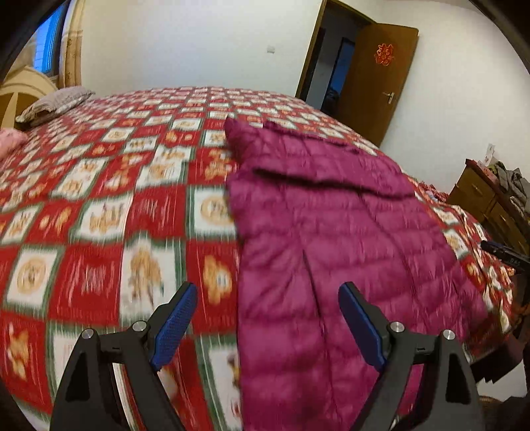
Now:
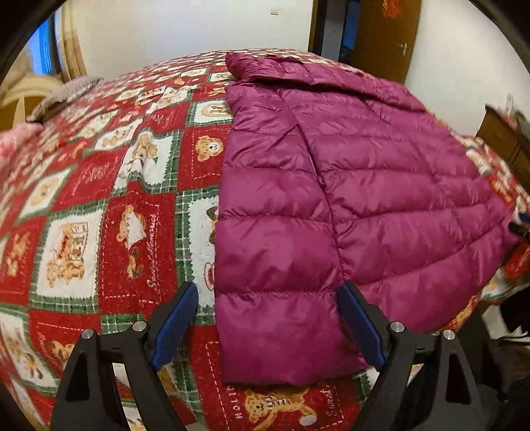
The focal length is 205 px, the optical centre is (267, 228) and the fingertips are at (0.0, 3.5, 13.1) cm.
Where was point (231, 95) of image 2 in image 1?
[234, 196]
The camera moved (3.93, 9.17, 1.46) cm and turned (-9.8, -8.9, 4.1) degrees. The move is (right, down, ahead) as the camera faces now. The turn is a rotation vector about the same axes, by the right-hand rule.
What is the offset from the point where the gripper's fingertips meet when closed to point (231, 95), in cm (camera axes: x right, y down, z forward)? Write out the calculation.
Same point in image 1: (234, 196)
Lens distortion: too large to triangulate
Estimated depth ≈ 21.5 cm
Right of the camera ≈ -4.5 cm
Down from the camera ≈ -16.8 cm
From the fingertips = (right, down, depth) − fingertips = (-4.5, -16.8, 21.5) − (0.0, 3.5, 13.1) = (-4.5, -20.3, 8.4) cm
Between the fingers? no
